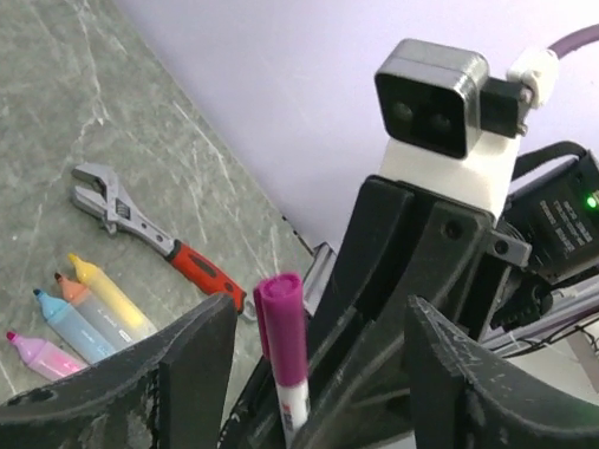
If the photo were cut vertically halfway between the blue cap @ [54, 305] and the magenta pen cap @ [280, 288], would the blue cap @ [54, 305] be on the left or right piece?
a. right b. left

b

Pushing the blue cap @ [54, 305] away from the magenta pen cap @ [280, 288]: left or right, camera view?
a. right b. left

b

